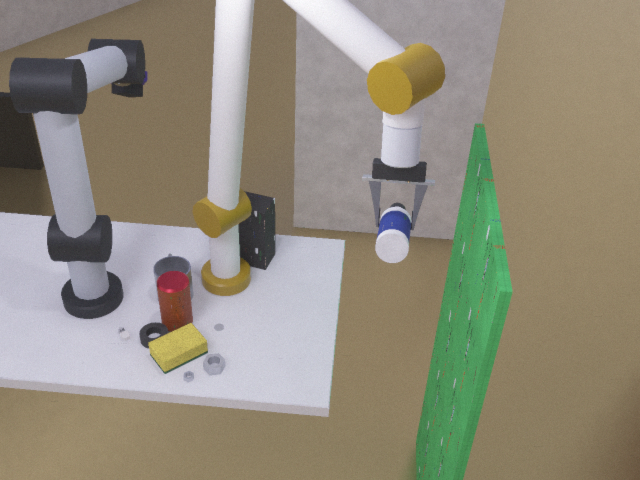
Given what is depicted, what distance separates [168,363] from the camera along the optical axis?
1.48m

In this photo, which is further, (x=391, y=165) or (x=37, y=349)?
(x=37, y=349)

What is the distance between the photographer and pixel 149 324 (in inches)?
61.82

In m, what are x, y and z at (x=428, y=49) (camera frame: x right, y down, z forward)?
(0.167, -0.293, 1.152)

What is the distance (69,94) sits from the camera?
129.1 cm

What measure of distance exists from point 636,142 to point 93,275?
3107 millimetres

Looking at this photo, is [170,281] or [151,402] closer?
[170,281]

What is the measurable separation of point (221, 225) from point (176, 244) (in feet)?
1.01

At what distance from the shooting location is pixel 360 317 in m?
2.75

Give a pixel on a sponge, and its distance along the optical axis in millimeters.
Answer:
(178, 348), 1496 millimeters

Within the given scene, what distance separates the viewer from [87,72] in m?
1.42

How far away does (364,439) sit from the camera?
7.648 feet

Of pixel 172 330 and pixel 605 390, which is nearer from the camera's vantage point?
pixel 172 330

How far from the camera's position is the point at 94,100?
12.966 ft

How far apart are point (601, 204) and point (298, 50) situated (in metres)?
1.60

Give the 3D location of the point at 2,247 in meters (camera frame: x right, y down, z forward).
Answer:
(-0.754, 0.018, 1.778)

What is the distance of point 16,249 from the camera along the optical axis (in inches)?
69.85

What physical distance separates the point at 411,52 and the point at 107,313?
0.88 metres
